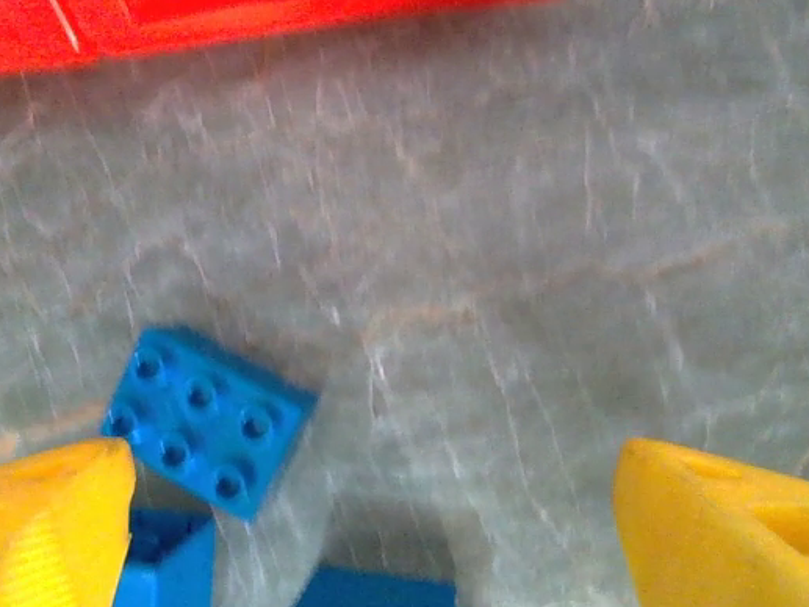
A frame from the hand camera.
- the six-stud blue block at [207, 420] depth (from camera): 15.4 cm
- the six-stud blue block at [207, 420] longest dimension: 4.9 cm
- estimated width of the six-stud blue block at [207, 420]: 3.5 cm
